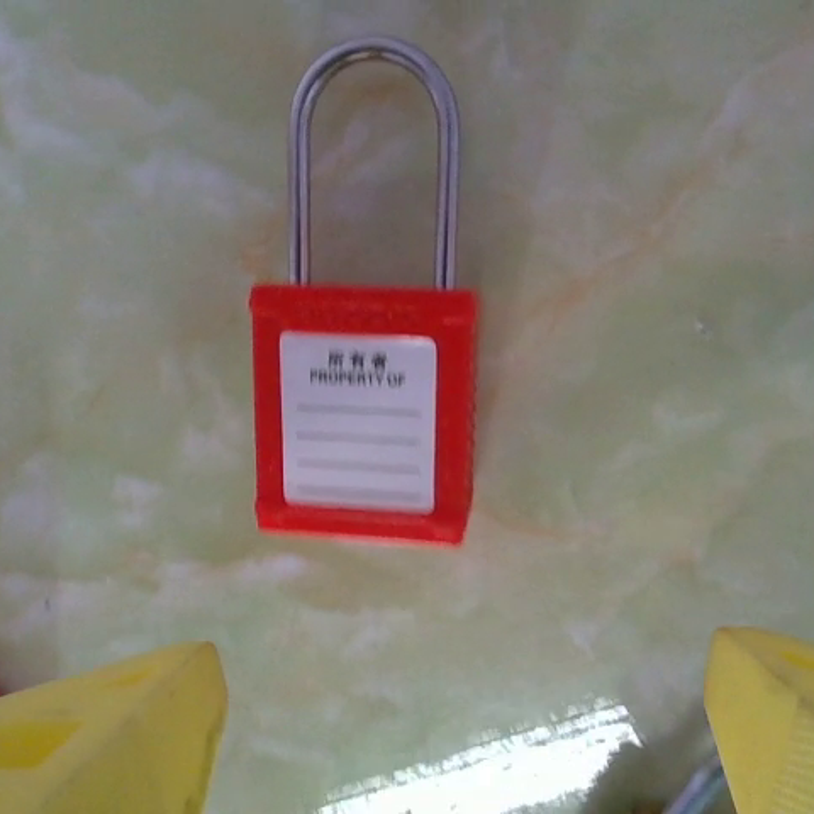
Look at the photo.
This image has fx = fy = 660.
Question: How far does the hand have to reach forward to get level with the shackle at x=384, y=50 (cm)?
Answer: 6.0 cm

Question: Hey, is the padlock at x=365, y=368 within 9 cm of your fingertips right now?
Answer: yes

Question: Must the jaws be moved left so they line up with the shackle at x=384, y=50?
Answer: yes

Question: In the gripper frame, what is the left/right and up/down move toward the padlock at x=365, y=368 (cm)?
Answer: left 1.6 cm, up 3.1 cm

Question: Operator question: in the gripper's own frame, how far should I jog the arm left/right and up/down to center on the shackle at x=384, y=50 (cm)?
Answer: left 1.3 cm, up 8.1 cm

